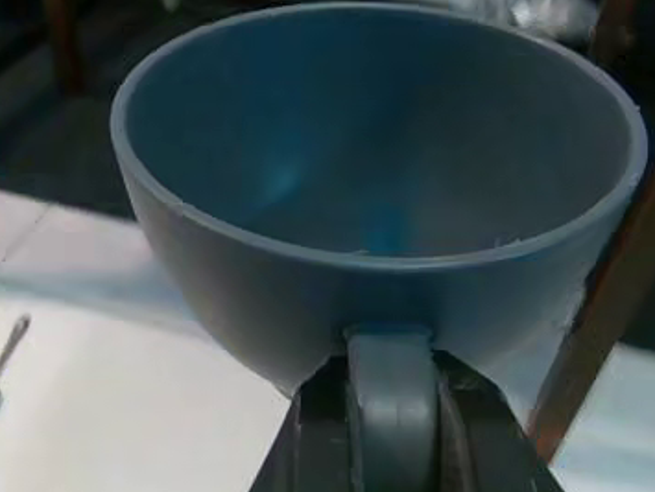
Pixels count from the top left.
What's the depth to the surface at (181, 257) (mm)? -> 111 mm
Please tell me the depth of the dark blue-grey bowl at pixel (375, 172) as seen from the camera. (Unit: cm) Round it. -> 18 cm
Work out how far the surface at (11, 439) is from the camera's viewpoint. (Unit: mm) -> 844 mm
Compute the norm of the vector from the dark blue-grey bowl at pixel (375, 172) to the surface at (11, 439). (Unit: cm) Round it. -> 80 cm
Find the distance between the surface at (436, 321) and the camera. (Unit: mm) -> 104 mm
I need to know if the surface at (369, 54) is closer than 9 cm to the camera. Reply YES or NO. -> NO
